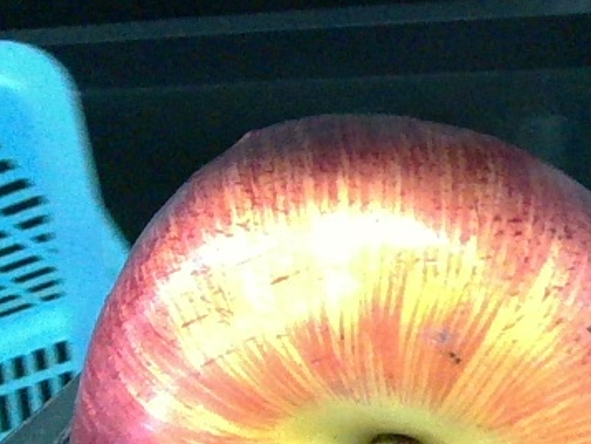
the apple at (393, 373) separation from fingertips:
4.1 centimeters
